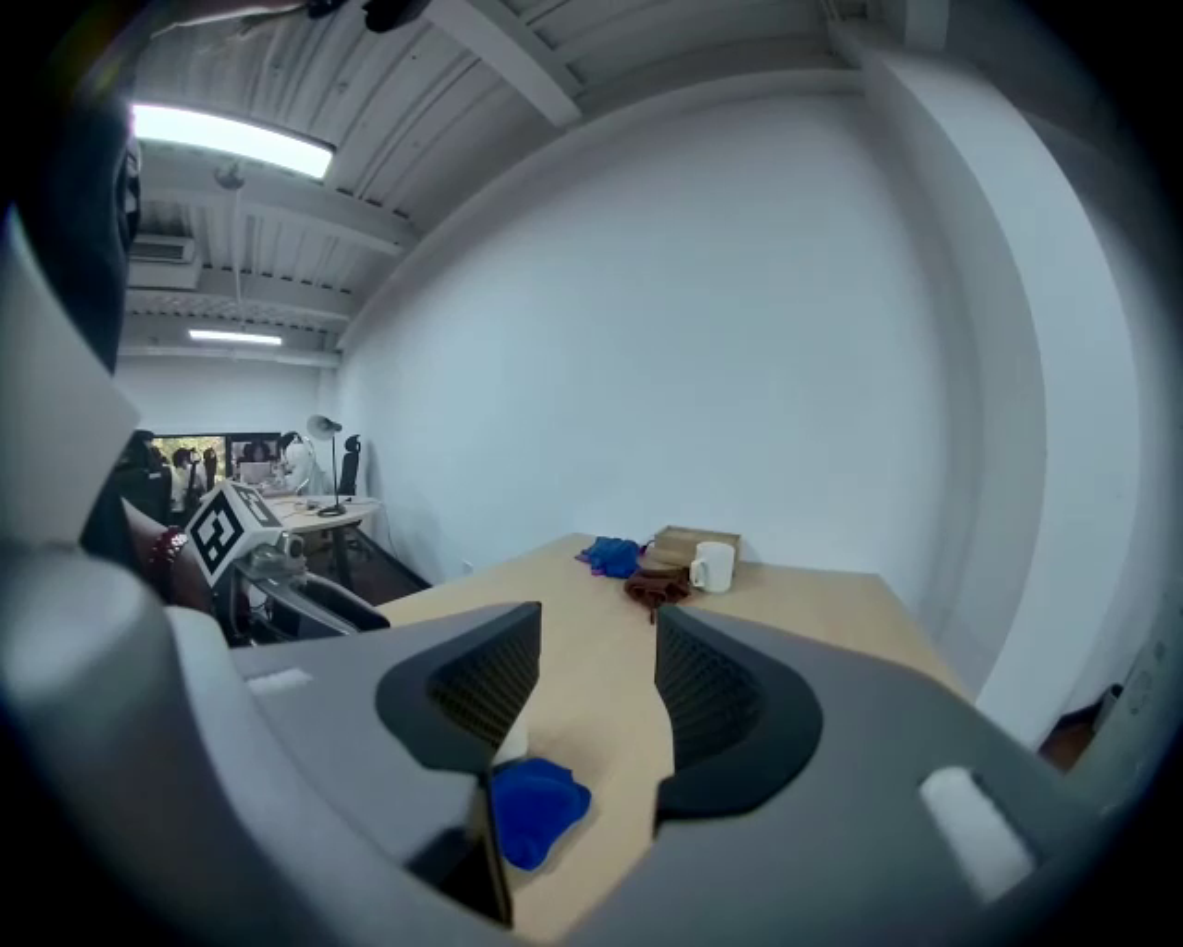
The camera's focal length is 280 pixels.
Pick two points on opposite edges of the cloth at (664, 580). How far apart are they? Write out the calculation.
Physical span ~ 11.8 cm
Edges: (637, 602), (683, 567)
Apparent span = sqrt((683 - 637)**2 + (602 - 567)**2) = 58 px
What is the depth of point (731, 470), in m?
0.748
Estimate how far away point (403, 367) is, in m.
1.859
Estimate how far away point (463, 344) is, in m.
1.418
